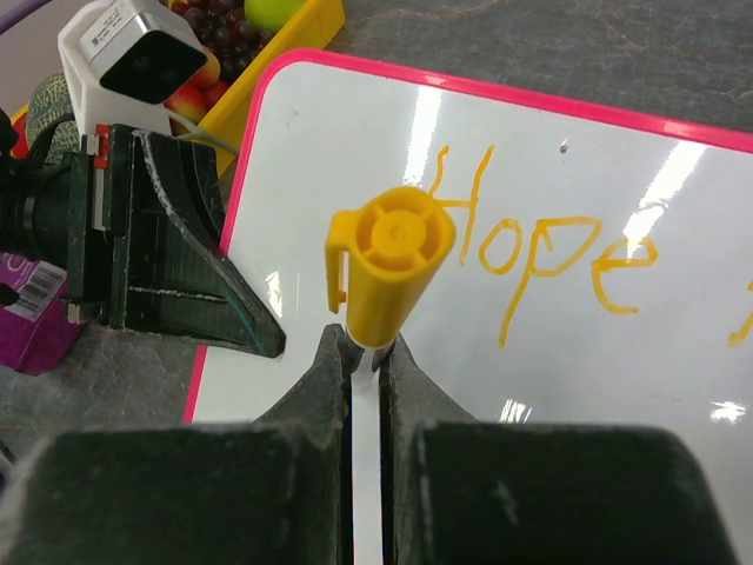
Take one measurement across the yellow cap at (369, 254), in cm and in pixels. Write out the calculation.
Real size ≈ 1.6 cm
Edge pixels: (329, 229), (424, 289)
Apparent size = sqrt((424 - 329)^2 + (289 - 229)^2) = 112 px
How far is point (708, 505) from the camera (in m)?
0.034
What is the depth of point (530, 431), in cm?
3.7
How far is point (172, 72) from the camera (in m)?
0.229
